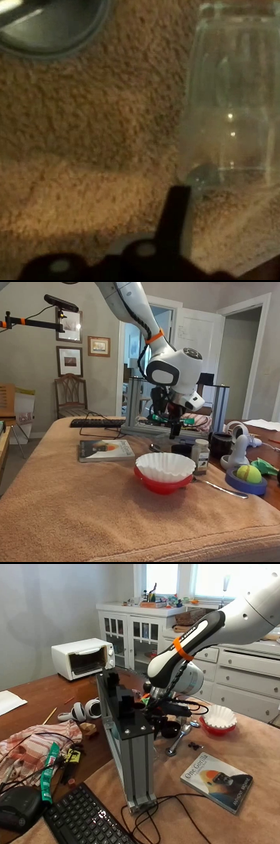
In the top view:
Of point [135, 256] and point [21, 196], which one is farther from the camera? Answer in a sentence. Ranking point [21, 196] and point [135, 256] by depth, the farther comes out as point [21, 196].
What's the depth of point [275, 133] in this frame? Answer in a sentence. The distance from the camera to point [275, 133] is 17.0cm.
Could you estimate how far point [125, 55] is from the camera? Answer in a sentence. The camera is separated from point [125, 55] by 17.8cm.
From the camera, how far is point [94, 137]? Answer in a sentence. The camera is separated from point [94, 137] by 18.2cm.
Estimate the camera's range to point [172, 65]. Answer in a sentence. The distance from the camera to point [172, 65] comes out to 18.3cm.
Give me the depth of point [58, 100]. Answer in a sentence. The depth at point [58, 100] is 17.4cm.
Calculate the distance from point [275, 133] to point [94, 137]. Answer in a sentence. Measured point to point, point [275, 133] and point [94, 137] are 6.7cm apart.
